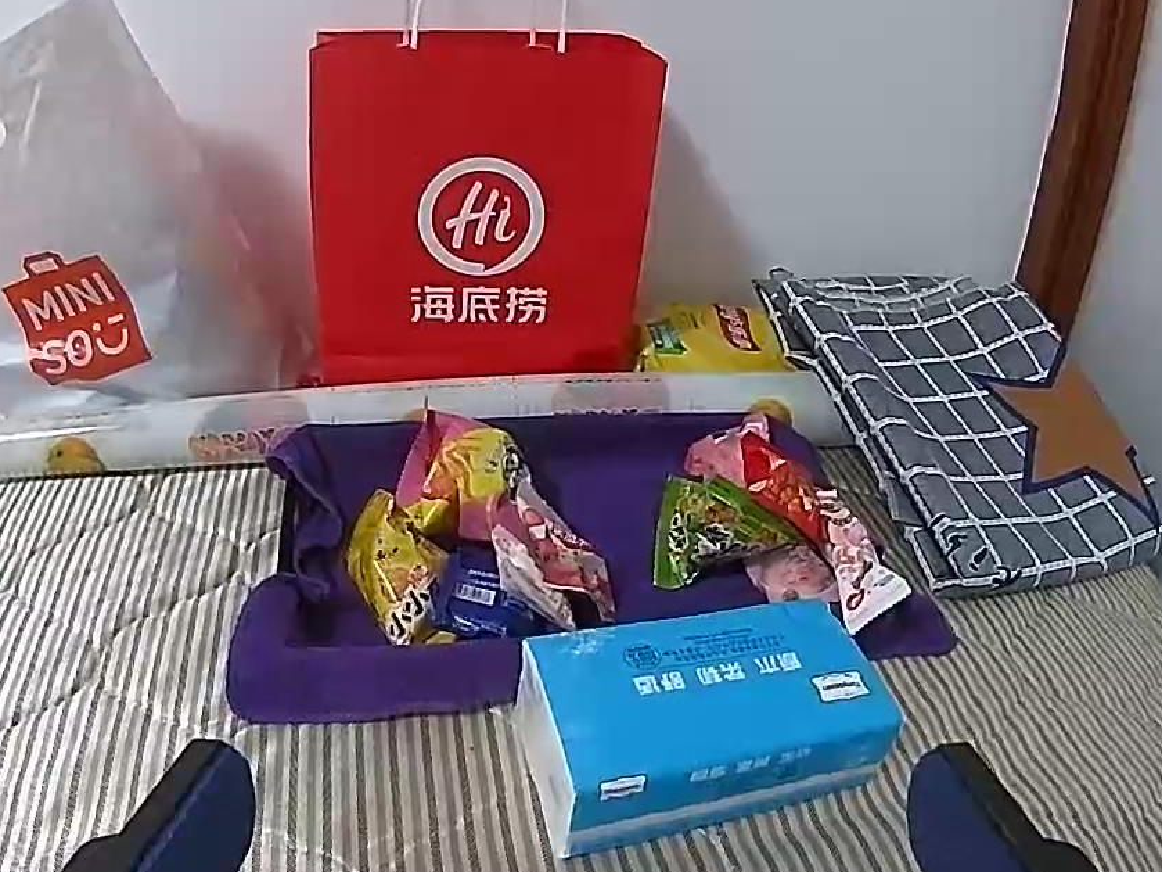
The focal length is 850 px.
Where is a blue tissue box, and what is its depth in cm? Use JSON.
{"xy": [653, 729], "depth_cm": 33.7}
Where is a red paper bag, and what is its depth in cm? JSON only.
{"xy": [484, 173], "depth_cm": 52.4}
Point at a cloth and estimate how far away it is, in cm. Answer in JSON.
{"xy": [953, 380], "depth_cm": 64.4}
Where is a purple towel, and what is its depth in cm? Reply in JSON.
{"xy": [306, 655], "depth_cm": 37.9}
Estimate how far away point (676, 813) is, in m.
0.347
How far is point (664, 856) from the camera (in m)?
0.353
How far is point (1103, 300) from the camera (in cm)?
71.9
